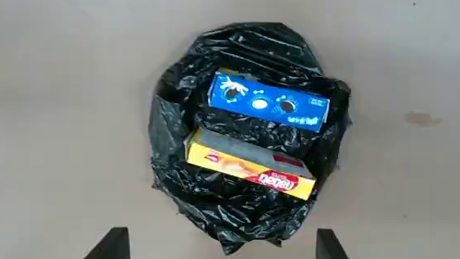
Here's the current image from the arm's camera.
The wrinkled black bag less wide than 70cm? yes
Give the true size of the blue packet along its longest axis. A ruler laid along the blue packet would read about 18.1cm.
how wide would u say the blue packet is Side to side, the width of the blue packet is about 5.2cm.
